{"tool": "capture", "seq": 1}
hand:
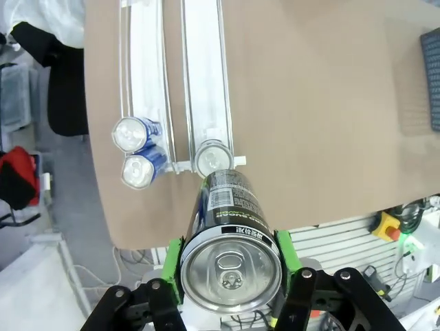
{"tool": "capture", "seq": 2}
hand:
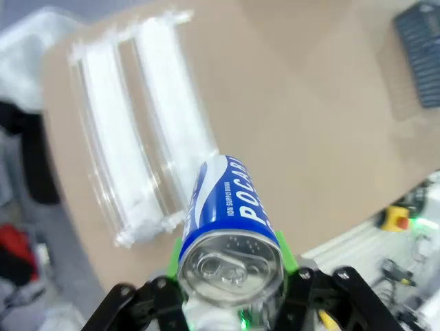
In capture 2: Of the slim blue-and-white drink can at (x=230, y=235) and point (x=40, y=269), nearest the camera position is the slim blue-and-white drink can at (x=230, y=235).
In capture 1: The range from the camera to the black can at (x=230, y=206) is 6 inches.
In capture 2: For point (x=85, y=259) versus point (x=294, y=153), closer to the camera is point (x=294, y=153).
